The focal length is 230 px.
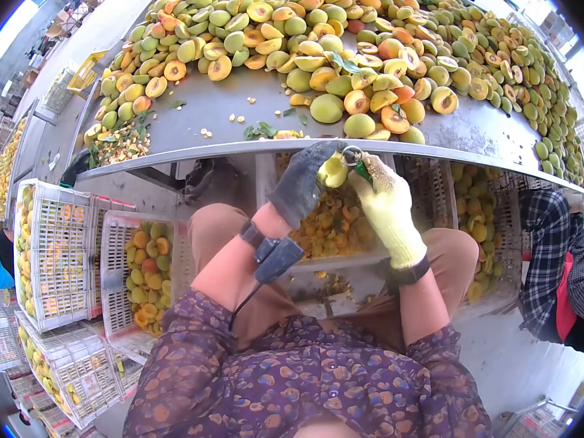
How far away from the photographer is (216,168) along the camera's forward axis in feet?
2.38

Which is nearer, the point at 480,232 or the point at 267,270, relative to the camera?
the point at 267,270

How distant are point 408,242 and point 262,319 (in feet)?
0.93

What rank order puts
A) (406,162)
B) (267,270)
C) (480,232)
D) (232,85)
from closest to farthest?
(267,270), (232,85), (480,232), (406,162)

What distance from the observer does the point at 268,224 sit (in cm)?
30.7

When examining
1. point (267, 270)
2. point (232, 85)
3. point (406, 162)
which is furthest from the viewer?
point (406, 162)

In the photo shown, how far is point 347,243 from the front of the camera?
2.225 ft

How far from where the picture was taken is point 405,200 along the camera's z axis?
0.31m

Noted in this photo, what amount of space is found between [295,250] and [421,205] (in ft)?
2.14

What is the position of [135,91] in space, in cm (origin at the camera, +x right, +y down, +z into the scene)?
(-45.0, -37.8, 45.8)

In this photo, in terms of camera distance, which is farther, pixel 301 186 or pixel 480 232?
pixel 480 232

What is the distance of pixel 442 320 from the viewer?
0.942 ft

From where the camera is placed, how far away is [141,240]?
0.70 meters

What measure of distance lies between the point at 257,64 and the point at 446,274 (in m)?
0.59

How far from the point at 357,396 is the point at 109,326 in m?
0.87

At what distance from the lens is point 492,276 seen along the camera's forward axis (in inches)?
23.57

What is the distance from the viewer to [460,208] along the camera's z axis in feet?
2.00

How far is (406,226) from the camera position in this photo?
302 millimetres

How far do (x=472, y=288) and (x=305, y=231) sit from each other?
0.63 meters

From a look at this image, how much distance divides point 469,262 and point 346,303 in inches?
21.67

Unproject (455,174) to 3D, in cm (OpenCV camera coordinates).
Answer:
(58.3, -16.4, 63.8)

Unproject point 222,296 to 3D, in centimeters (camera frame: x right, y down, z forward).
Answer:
(-10.1, 11.2, 30.4)

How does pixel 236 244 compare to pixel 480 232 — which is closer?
pixel 236 244
